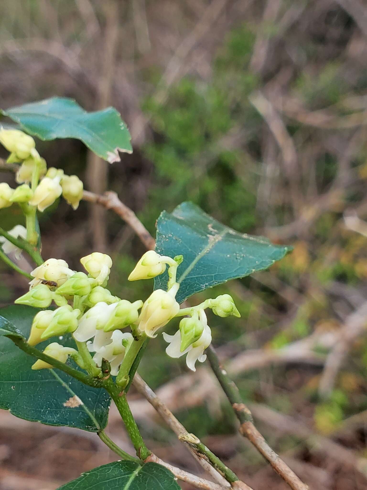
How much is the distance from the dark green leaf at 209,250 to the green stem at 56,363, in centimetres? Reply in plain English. My estimate is 4.1 cm.
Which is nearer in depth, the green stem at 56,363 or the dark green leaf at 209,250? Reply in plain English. Closer: the green stem
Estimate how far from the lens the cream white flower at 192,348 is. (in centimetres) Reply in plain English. That's 8.2 cm.
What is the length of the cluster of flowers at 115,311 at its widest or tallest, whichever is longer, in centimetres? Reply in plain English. Maybe 3.3 cm.
